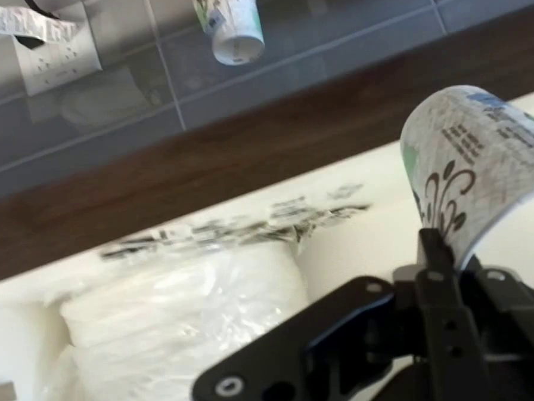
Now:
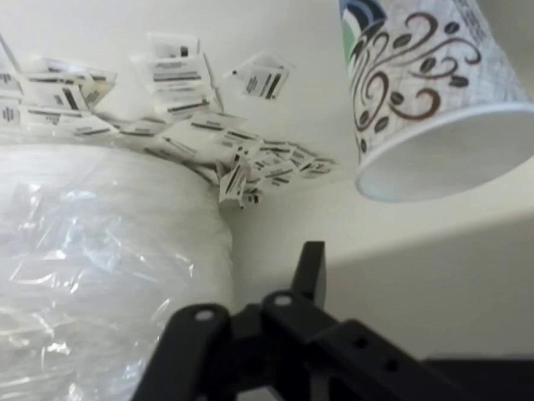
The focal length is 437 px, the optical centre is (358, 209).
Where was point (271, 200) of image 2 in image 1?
[320, 235]
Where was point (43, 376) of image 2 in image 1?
out of view
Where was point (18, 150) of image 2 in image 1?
[174, 265]
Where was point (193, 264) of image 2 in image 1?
hidden
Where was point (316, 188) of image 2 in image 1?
[354, 219]
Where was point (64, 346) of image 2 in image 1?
out of view
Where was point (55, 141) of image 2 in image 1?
[193, 250]
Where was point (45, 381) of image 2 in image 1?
out of view
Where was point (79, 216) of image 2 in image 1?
[229, 308]
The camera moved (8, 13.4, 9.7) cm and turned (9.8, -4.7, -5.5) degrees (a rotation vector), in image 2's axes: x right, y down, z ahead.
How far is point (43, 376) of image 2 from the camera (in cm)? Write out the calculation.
Same point in image 1: out of view, so can't triangulate
Estimated depth ≈ 22.8 cm
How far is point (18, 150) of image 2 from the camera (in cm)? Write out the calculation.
Same point in image 1: (174, 265)
Lens distortion: small
Corrected for the turn = (174, 265) rotated by (-9.8, 4.7, 5.5) degrees = (202, 324)
Disparity in x = 202 - 18 = 184 px
Pixels from centre = 202 - 358 = -156 px
Depth = (focal length * move right - pixels from centre * move ahead) / disparity = (437 * 8 - (-156) * 9.7) / 184 = (3496 - (-1513.2)) / 184 = 5009.2 / 184 = 27.2 cm
